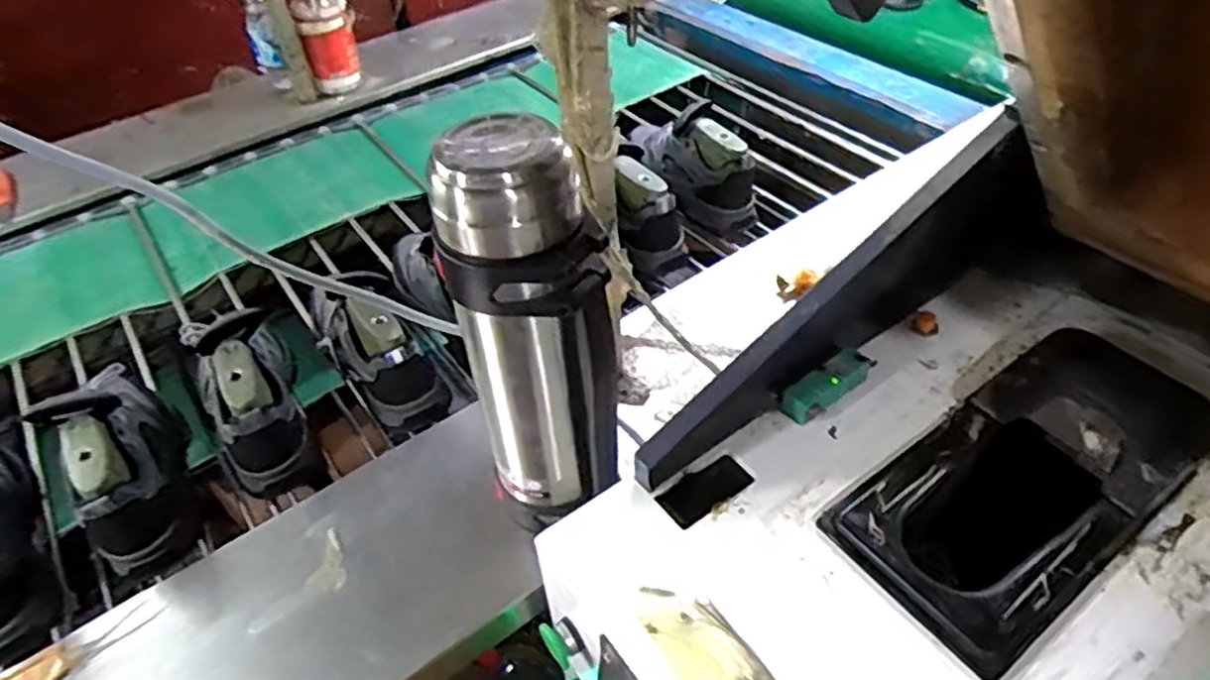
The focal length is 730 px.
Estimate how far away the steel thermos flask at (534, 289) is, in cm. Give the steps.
Edge pixels: (481, 117), (592, 498)
Real size ≈ 32.2 cm
Size in the image = √((592 − 481)² + (498 − 117)²) = 397 px
Depth = focal length × real size / size in the image = 730 × 32.2 / 397 = 59.2 cm
